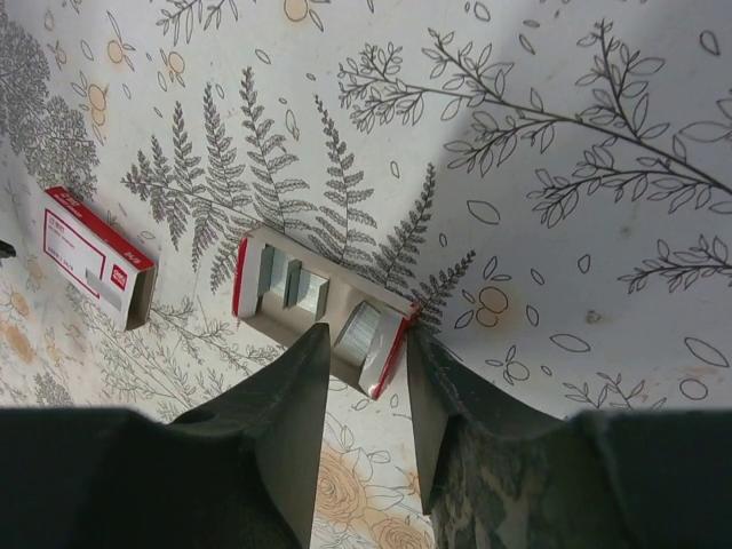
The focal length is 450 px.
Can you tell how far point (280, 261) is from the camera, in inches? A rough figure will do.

Approx. 6 in

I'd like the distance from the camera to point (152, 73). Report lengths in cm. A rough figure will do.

Approx. 17 cm

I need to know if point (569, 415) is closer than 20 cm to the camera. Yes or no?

Yes

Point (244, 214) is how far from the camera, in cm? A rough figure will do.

Approx. 17 cm

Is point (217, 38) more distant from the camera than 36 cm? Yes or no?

No

